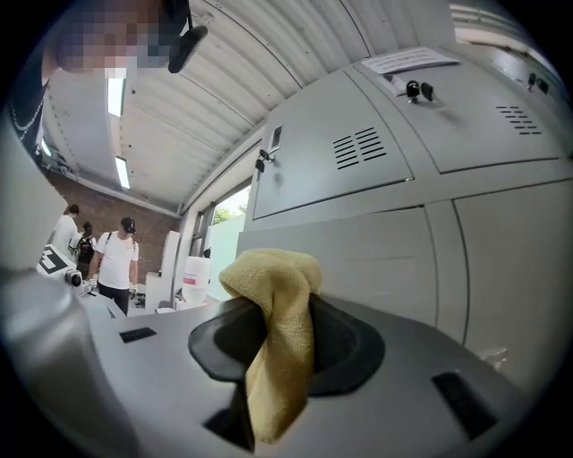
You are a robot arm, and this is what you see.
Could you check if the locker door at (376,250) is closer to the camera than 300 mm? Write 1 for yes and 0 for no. 1
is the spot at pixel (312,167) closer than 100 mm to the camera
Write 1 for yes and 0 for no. 0
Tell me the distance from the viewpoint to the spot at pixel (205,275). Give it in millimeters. 1242
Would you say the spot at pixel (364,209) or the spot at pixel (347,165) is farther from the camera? spot at pixel (347,165)
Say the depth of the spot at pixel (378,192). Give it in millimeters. 129
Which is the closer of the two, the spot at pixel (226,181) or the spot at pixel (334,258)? spot at pixel (334,258)
